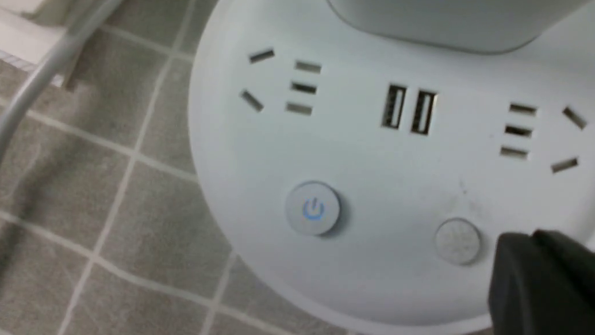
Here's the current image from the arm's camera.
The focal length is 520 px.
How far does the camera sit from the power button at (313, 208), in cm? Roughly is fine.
~15cm
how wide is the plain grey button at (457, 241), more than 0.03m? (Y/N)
N
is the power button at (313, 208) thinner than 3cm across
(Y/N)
Y
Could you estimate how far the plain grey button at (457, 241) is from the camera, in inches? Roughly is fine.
~6in
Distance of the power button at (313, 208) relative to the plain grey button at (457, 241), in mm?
~42mm
